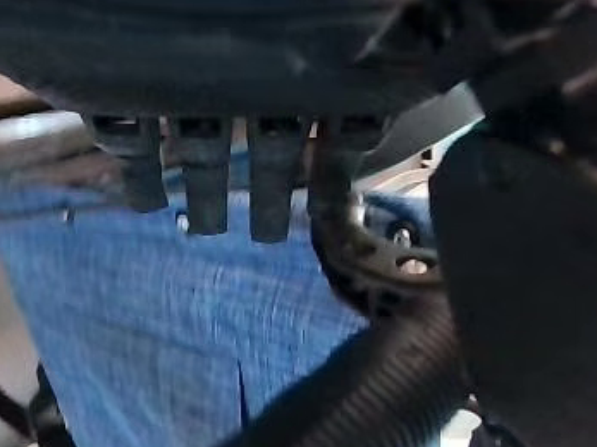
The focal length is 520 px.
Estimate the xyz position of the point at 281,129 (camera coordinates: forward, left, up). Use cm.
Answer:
(11.2, 0.4, 1.9)

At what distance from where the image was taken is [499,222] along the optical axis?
2.54 inches

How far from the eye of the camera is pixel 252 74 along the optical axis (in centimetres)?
6.5

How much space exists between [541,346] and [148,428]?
12.06 inches

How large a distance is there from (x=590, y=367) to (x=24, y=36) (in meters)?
0.072

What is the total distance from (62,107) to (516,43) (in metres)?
0.060

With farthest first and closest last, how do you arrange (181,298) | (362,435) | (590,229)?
(181,298) > (362,435) > (590,229)

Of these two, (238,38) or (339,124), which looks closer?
(238,38)

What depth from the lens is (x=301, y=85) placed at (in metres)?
0.067

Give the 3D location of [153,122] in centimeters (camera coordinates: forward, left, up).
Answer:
(11.4, 3.1, 2.2)

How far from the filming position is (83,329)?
33.7 centimetres

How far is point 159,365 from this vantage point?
29.8cm

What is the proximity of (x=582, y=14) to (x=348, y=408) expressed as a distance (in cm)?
7.9

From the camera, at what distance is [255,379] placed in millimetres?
255

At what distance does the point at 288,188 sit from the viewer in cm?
13.4

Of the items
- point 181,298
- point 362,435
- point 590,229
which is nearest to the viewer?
point 590,229

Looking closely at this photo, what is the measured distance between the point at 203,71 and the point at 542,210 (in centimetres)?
4.1

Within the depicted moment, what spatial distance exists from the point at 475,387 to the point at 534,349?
17mm

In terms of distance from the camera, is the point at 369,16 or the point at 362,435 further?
the point at 362,435

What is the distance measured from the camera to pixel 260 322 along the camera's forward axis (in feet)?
0.813

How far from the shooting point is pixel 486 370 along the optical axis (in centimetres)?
7.8

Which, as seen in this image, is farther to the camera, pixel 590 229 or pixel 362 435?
pixel 362 435

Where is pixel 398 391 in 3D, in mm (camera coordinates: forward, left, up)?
(114, -22, -37)
